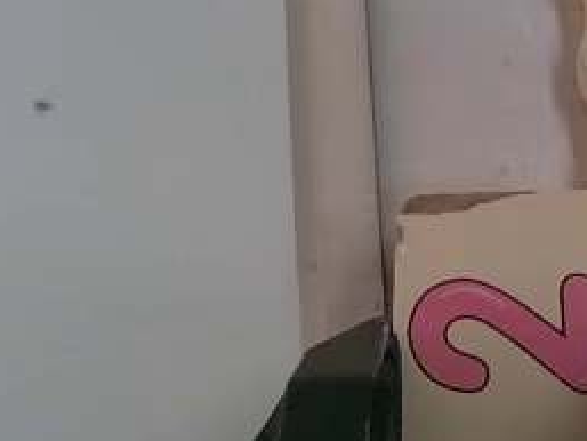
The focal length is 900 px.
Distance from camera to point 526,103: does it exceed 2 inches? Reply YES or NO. YES.
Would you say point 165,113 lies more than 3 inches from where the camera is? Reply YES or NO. YES.
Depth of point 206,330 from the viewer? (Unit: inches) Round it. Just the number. 5
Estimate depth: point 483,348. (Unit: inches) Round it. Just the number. 4
